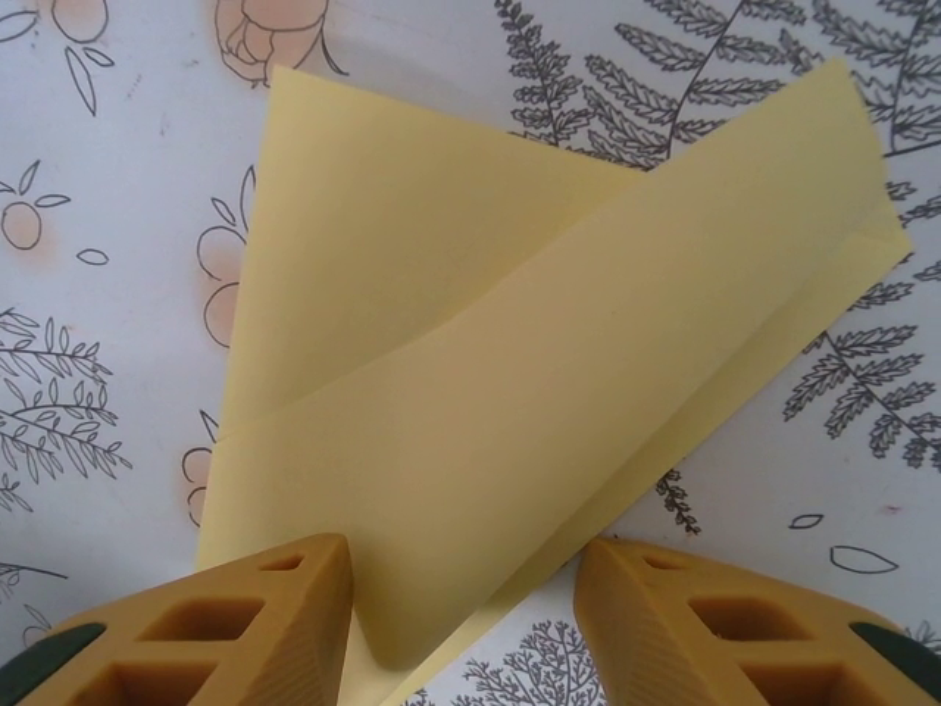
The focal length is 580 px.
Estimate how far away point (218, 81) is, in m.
0.085
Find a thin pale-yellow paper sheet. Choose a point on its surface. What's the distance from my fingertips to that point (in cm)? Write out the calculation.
Where the fingertips would meet: pixel (475, 563), depth ≈ 9.4 cm
Thin pale-yellow paper sheet: pixel (494, 327), depth ≈ 8.2 cm
Ahead = object depth - fingertip depth = 8.2 - 9.4 = -1.2 cm
Right of the fingertips ≈ 0.3 cm
Down from the fingertips ≈ -3.8 cm
Straight-line distance = √(ahead² + right² + down²) = √((-1.2)² + 0.3² + (-3.8)²) = 4.0 cm
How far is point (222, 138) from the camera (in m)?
0.087
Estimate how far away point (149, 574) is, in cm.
11.1
